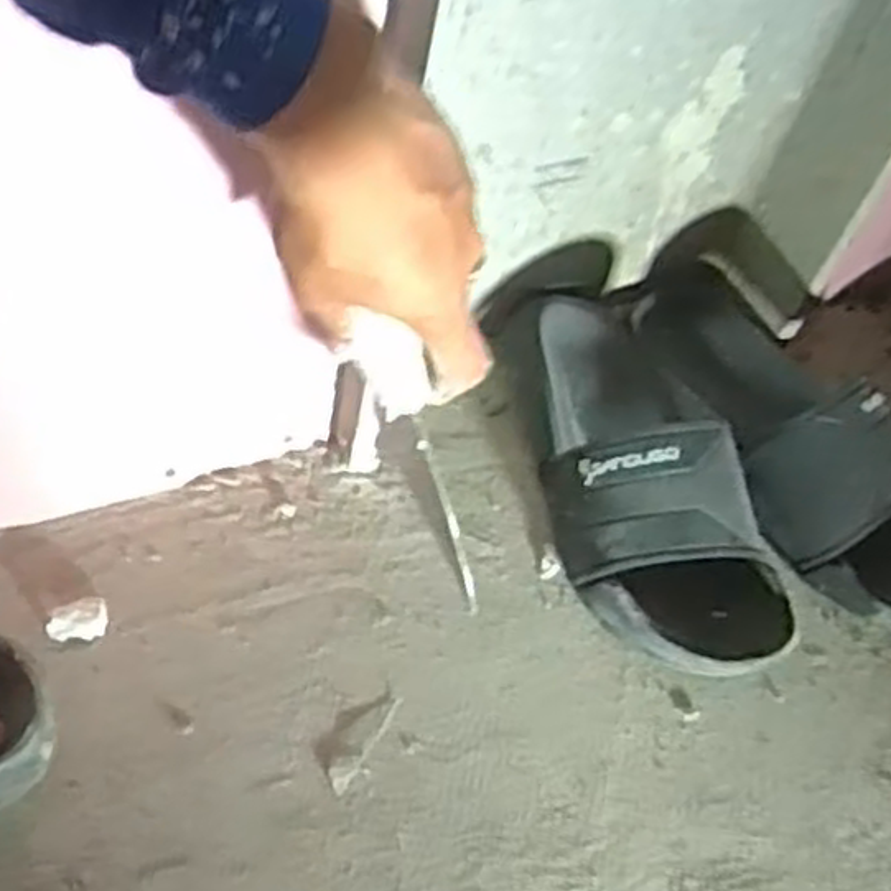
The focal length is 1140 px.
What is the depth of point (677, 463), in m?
0.638
